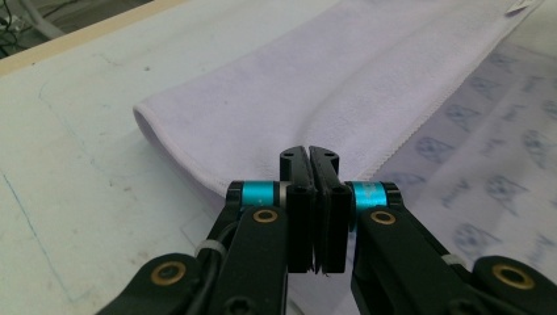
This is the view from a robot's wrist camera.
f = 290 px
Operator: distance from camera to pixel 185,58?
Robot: around 30.3 cm
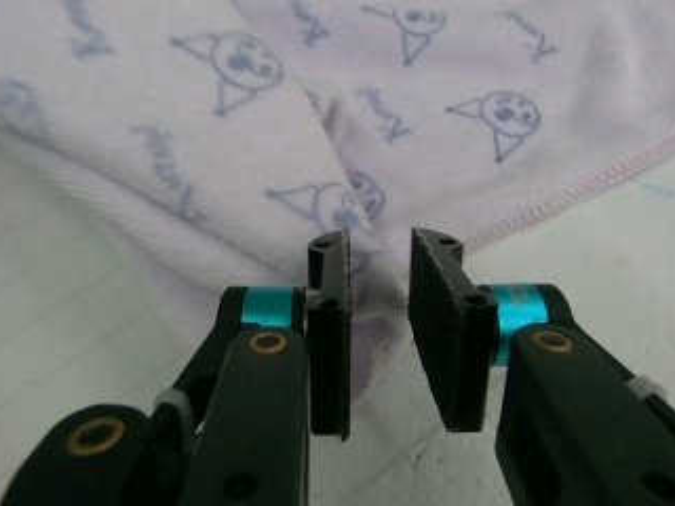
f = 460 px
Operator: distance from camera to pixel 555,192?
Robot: around 14.7 cm
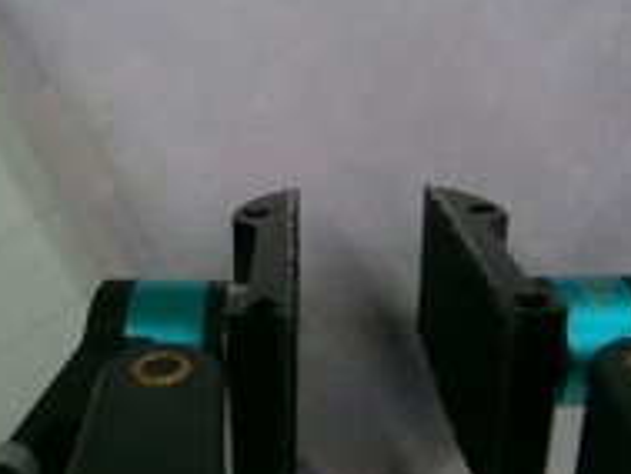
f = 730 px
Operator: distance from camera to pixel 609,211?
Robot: around 12.8 cm
